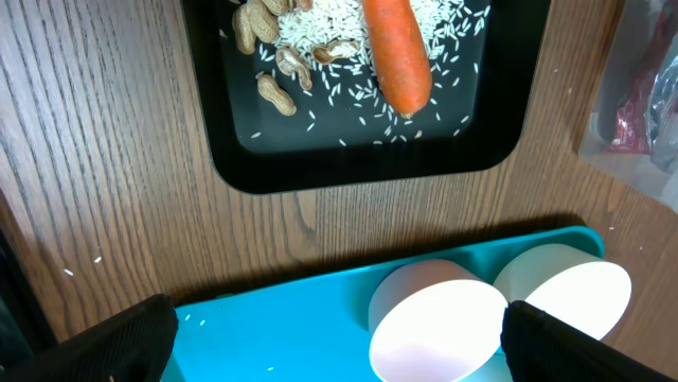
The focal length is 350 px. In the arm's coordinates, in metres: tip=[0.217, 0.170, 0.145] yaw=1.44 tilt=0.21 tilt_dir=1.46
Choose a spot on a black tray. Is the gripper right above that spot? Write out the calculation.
Black tray: at (298, 159)
Where the gripper would land: (291, 145)
Gap right in the image ≈ 0.004 m
Gap up in the image ≈ -0.010 m
Image right, in the arm's axes = (cos(yaw), sin(yaw)) = (cos(1.44), sin(1.44)) = (0.130, 0.991)
Image up, in the arm's axes = (-sin(yaw), cos(yaw)) = (-0.991, 0.130)
Move = gap right × image right + gap up × image up = 0.004 × (0.130, 0.991) + (-0.010) × (-0.991, 0.130) = (0.010, 0.003) m
Goal = tip + move = (0.217, 0.170) + (0.010, 0.003) = (0.227, 0.173) m
Distance to move = √(0.010² + 0.003²) = 0.010 m
Lined up (within 0.02 m)? 0.010 < 0.02, so yes
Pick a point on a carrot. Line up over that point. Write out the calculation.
Carrot: at (398, 49)
Where the gripper would land: (291, 145)
Gap right in the image ≈ 0.059 m
Gap up in the image ≈ 0.060 m
Image right, in the arm's axes = (cos(yaw), sin(yaw)) = (cos(1.44), sin(1.44)) = (0.130, 0.991)
Image up, in the arm's axes = (-sin(yaw), cos(yaw)) = (-0.991, 0.130)
Move = gap right × image right + gap up × image up = 0.059 × (0.130, 0.991) + 0.060 × (-0.991, 0.130) = (-0.052, 0.066) m
Goal = tip + move = (0.217, 0.170) + (-0.052, 0.066) = (0.165, 0.236) m
Distance to move = √((-0.052)² + 0.066²) = 0.084 m
Lined up before moving (within 0.02 m)? 0.084 ≥ 0.02, so no
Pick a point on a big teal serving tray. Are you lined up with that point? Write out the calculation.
Big teal serving tray: at (281, 332)
Where the gripper would land: (291, 145)
Gap right in the image ≈ -0.017 m
Gap up in the image ≈ -0.171 m
Image right, in the arm's axes = (cos(yaw), sin(yaw)) = (cos(1.44), sin(1.44)) = (0.130, 0.991)
Image up, in the arm's axes = (-sin(yaw), cos(yaw)) = (-0.991, 0.130)
Move = gap right × image right + gap up × image up = -0.017 × (0.130, 0.991) + (-0.171) × (-0.991, 0.130) = (0.167, -0.039) m
Goal = tip + move = (0.217, 0.170) + (0.167, -0.039) = (0.384, 0.131) m
Distance to move = √(0.167² + (-0.039)²) = 0.171 m
Lined up (within 0.02 m)? 0.171 ≥ 0.02, so no
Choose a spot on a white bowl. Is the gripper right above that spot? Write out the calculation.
White bowl: at (575, 285)
Where the gripper would land: (291, 145)
Gap right in the image ≈ 0.224 m
Gap up in the image ≈ -0.118 m
Image right, in the arm's axes = (cos(yaw), sin(yaw)) = (cos(1.44), sin(1.44)) = (0.130, 0.991)
Image up, in the arm's axes = (-sin(yaw), cos(yaw)) = (-0.991, 0.130)
Move = gap right × image right + gap up × image up = 0.224 × (0.130, 0.991) + (-0.118) × (-0.991, 0.130) = (0.146, 0.207) m
Goal = tip + move = (0.217, 0.170) + (0.146, 0.207) = (0.363, 0.377) m
Distance to move = √(0.146² + 0.207²) = 0.253 m
Lined up (within 0.02 m)? 0.253 ≥ 0.02, so no
